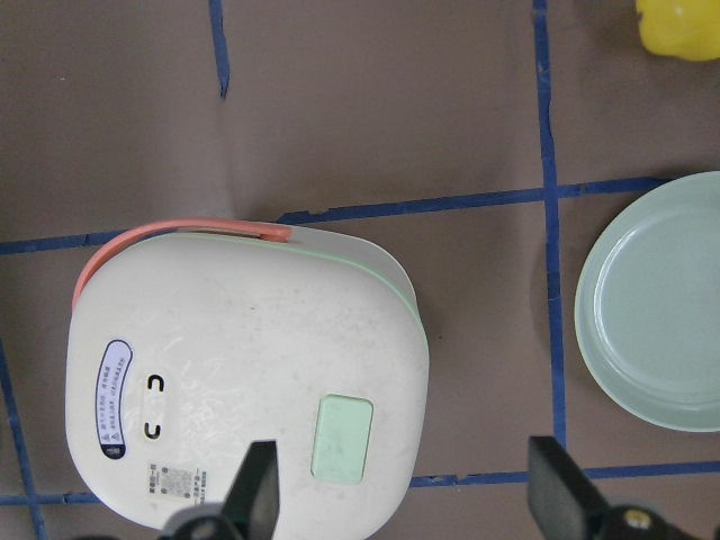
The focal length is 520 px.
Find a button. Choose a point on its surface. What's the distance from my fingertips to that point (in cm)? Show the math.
Where the fingertips would meet: pixel (402, 462), depth ≈ 16.0 cm
Button: pixel (343, 416), depth ≈ 24.9 cm
Ahead = object depth − fingertip depth = 24.9 − 16.0 = 8.9 cm
Right of the fingertips ≈ -2.2 cm
Down from the fingertips ≈ 1.2 cm
Distance = √(ahead² + right² + down²) = √(8.9² + (-2.2)² + 1.2²) = 9.2 cm
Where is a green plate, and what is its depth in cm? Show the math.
Pixel: (648, 287)
Opposite edges: (647, 195), (647, 420)
Size in pixels = 420 − 195 = 225 px
True size ≈ 17.4 cm
Depth = focal length × true size ÷ size in pixels = 520 × 17.4 ÷ 225 = 40.2 cm
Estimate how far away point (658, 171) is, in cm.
39.2
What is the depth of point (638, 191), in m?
0.396
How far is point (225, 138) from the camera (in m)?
0.413
